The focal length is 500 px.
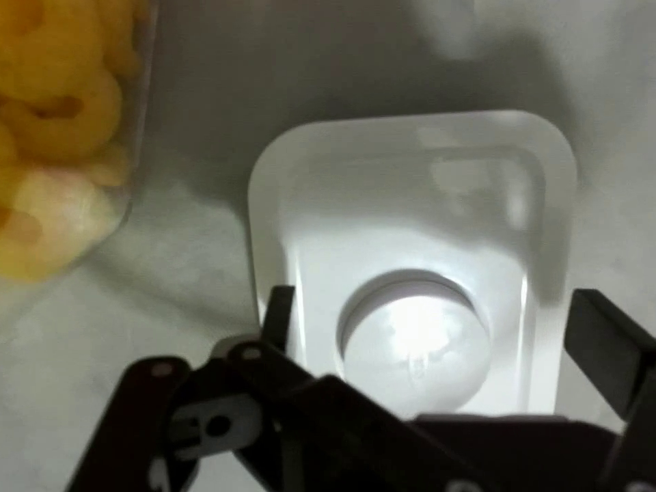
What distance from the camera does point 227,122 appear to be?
0.181 meters

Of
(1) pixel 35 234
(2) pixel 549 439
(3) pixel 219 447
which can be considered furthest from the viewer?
(1) pixel 35 234

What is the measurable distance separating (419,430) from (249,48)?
137mm

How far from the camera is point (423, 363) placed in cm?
16.5

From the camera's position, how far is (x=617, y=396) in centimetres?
12.9

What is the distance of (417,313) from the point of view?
0.521 ft

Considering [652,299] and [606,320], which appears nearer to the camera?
[606,320]

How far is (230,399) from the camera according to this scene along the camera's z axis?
0.361 feet

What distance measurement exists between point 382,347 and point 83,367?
135 millimetres

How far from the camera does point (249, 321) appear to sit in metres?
0.209

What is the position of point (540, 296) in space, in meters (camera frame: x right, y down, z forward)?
(0.072, 0.017, 0.167)

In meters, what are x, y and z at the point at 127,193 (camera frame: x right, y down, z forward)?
(-0.073, -0.019, 0.186)

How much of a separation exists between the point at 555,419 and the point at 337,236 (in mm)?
86

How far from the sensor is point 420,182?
6.16 inches

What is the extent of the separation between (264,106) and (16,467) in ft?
0.665

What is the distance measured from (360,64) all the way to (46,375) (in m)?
0.183

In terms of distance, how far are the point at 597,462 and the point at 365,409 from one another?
4.0 cm

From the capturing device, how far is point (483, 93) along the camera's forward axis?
0.581 feet

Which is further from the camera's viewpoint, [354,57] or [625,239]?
[625,239]

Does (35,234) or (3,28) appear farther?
(35,234)

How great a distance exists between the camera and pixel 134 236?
0.644ft

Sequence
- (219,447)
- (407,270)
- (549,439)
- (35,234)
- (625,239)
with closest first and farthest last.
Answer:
(549,439), (219,447), (35,234), (407,270), (625,239)

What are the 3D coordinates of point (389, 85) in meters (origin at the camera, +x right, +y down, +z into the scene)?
(0.022, -0.057, 0.176)
